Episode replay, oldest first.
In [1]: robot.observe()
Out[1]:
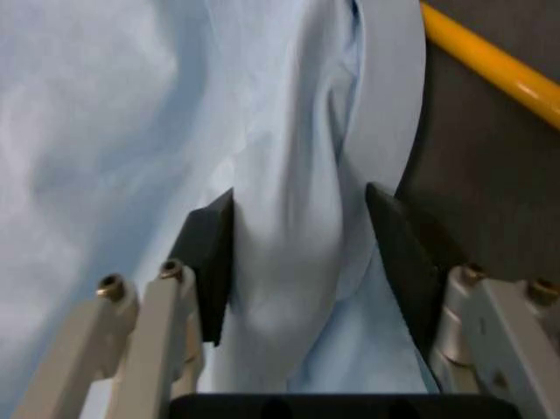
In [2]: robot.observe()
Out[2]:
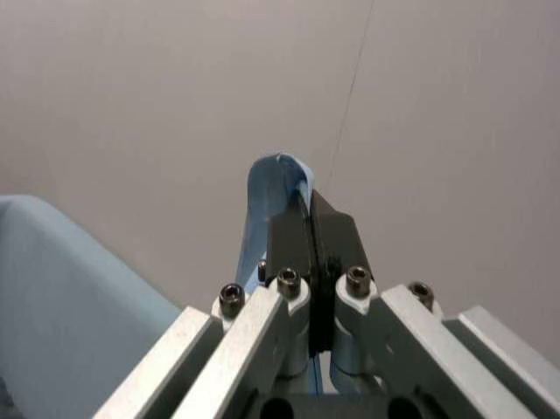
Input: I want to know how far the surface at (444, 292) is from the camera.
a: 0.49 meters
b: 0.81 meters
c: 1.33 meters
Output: a
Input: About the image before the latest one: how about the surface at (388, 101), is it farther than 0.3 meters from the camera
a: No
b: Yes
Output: a
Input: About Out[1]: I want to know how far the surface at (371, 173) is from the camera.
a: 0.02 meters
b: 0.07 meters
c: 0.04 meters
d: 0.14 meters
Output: d
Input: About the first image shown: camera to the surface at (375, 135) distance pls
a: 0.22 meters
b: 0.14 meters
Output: b
